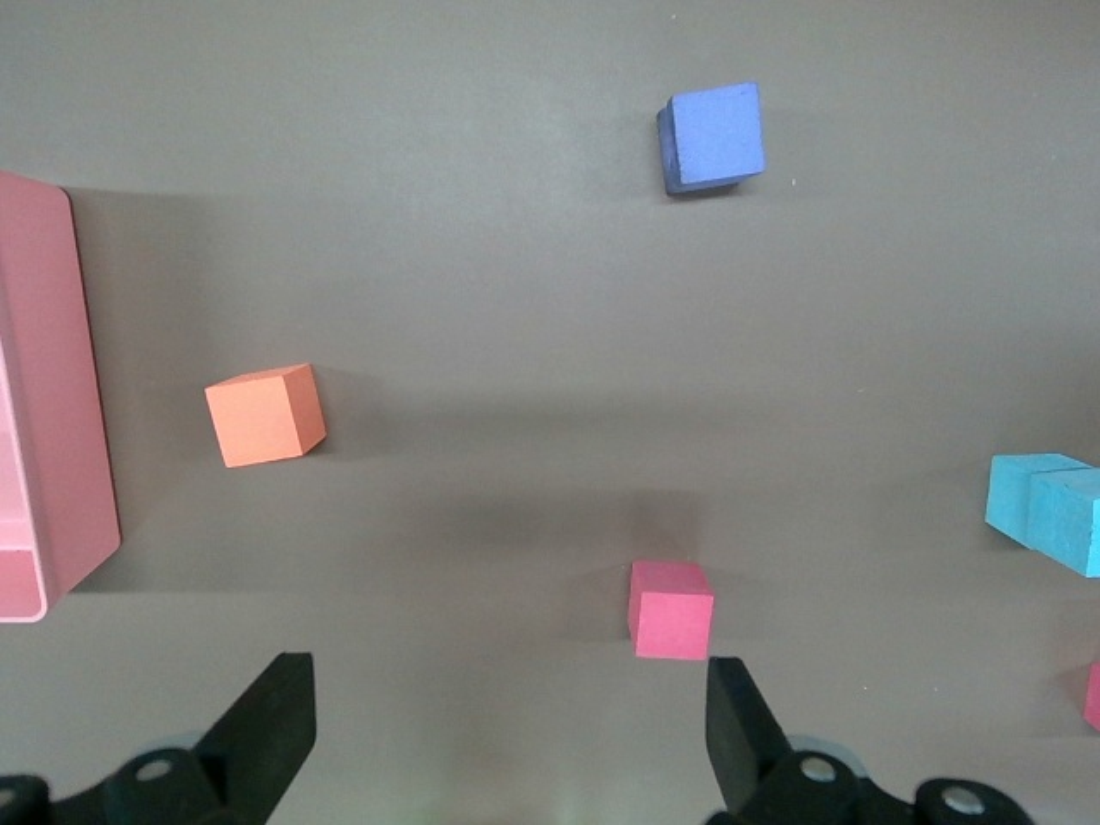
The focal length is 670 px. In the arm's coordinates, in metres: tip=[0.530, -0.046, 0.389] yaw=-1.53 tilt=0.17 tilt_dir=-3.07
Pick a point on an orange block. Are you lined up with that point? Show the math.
Orange block: pixel (265, 413)
Where the gripper would land: (539, 374)
Offset right in the image ~ -0.202 m
Offset up in the image ~ -0.013 m
Image right, in the arm's axes = (cos(yaw), sin(yaw)) = (cos(-1.53), sin(-1.53)) = (0.041, -0.999)
Image up, in the arm's axes = (-sin(yaw), cos(yaw)) = (0.999, 0.041)
Move = offset right * image right + offset up * image up = -0.202 * (0.041, -0.999) + (-0.013) * (0.999, 0.041) = (-0.021, 0.201) m
New position = tip + move = (0.530, -0.046) + (-0.021, 0.201) = (0.509, 0.155) m
Distance to move = sqrt((-0.021)**2 + 0.201**2) = 0.202 m
Lined up (within 0.02 m)? 0.202 >= 0.02, so no
